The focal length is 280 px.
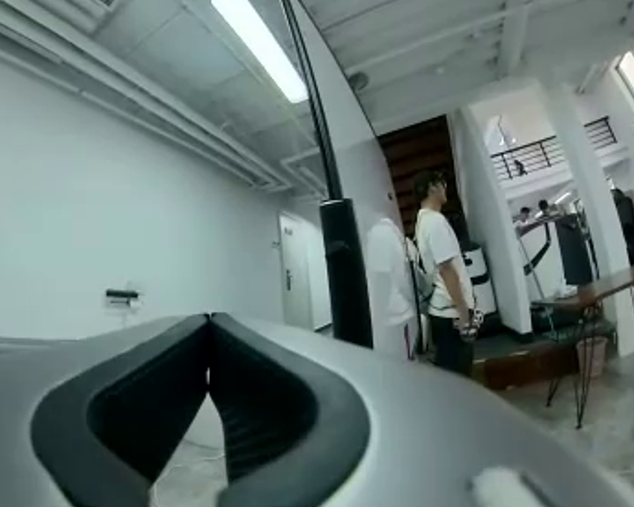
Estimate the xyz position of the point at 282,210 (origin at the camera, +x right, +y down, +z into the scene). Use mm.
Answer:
(-518, -654, 4274)

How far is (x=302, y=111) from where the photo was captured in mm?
2610

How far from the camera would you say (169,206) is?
211.9cm

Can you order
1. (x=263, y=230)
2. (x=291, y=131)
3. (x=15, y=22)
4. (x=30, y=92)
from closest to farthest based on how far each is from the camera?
(x=15, y=22), (x=30, y=92), (x=291, y=131), (x=263, y=230)

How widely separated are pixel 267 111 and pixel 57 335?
2.580m

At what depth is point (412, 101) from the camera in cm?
257.7

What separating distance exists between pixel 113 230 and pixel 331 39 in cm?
219.7

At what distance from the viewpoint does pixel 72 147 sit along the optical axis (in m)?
1.253

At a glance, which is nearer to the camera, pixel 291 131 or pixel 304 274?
pixel 291 131

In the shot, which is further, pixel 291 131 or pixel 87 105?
pixel 291 131

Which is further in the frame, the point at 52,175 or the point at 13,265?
the point at 52,175

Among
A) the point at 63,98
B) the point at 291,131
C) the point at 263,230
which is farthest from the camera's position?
the point at 263,230

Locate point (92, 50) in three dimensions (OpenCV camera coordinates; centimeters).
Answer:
(-125.8, -117.9, 96.3)

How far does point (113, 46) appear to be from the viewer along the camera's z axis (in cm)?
123.4

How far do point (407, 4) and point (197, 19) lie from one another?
1.529 metres

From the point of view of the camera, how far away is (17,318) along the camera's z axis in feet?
3.036

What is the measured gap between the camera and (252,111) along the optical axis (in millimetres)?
2439

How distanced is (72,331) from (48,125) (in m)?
1.365

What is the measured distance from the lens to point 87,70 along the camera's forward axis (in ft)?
3.580

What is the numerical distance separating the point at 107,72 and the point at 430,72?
2912mm

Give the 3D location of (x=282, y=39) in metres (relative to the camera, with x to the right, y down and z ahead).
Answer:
(-0.150, -1.548, 1.663)

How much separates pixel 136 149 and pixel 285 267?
8.955 feet

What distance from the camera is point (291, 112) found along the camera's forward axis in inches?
97.53
